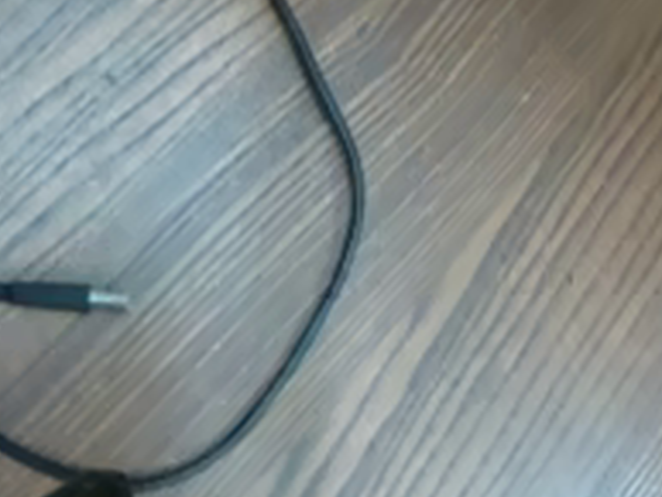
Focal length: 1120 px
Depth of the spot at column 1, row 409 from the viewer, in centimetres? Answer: Roughly 41.8 centimetres.
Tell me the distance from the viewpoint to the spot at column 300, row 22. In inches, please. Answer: That's 17.3 inches.
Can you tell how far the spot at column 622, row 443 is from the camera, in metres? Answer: It's 0.466 metres away.
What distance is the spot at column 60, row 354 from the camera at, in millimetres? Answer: 422 millimetres, roughly.
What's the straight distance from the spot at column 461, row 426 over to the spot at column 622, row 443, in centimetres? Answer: The distance is about 7.3 centimetres.
